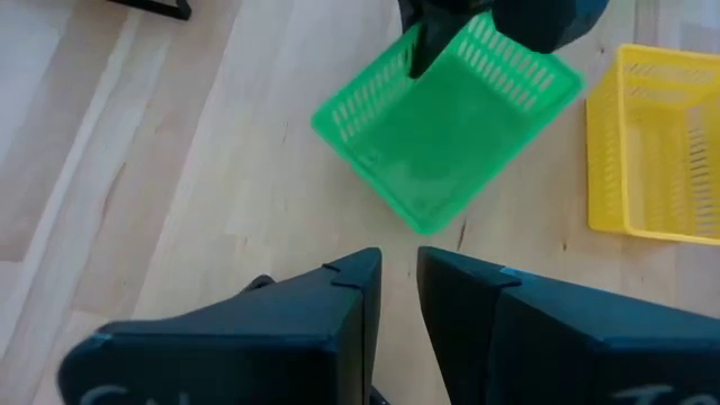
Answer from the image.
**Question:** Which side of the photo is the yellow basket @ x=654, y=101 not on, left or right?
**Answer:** left

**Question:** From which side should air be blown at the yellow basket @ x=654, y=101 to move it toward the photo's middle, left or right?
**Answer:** right

